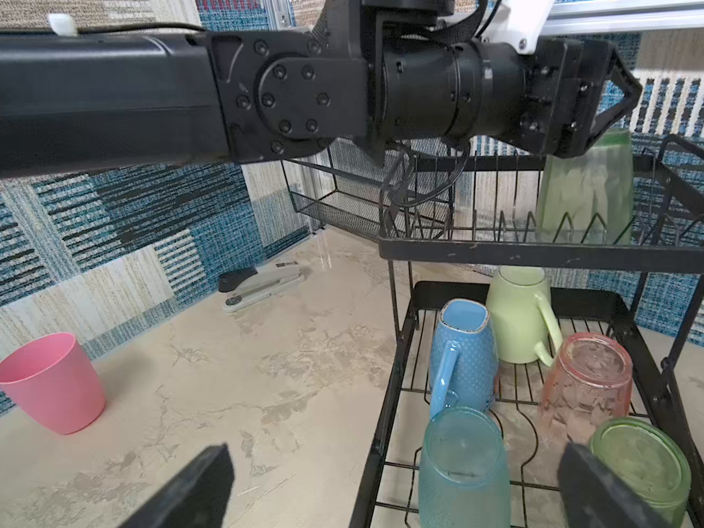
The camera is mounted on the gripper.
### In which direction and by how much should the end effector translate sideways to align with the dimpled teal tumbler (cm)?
right by 4.6

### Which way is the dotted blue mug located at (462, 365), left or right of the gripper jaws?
right

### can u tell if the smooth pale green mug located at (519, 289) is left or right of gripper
right

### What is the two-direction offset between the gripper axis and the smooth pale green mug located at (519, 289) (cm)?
right by 14.8; down by 13.1

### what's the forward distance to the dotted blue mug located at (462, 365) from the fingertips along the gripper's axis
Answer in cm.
23.5

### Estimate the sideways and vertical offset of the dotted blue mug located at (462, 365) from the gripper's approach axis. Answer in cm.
right by 7.0; down by 17.1

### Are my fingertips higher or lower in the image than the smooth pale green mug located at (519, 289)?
Lower

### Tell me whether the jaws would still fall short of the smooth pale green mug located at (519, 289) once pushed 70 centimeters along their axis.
No

